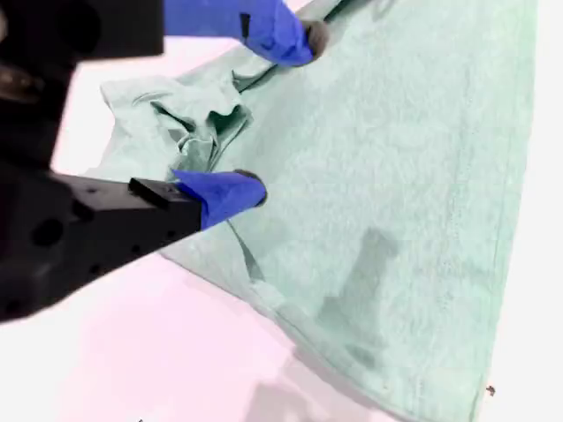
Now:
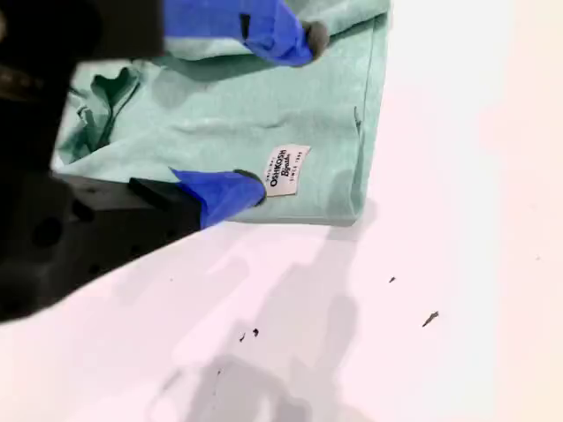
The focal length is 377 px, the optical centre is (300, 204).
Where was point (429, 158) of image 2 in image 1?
out of view
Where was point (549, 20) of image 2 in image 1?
out of view
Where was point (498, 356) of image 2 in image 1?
out of view
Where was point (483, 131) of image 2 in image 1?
out of view
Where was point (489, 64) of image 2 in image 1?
out of view
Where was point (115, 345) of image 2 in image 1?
[286, 362]
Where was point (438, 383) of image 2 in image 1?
out of view
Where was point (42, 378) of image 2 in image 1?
[195, 390]
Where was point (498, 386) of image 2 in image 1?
out of view
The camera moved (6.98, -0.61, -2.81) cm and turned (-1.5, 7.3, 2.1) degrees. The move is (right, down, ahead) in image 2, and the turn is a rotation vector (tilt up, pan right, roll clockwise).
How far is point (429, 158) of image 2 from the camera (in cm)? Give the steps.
In image 1: out of view, so can't triangulate
Estimated depth ≈ 14.7 cm
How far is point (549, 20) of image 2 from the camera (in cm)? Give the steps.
In image 1: out of view, so can't triangulate
Estimated depth ≈ 13.9 cm
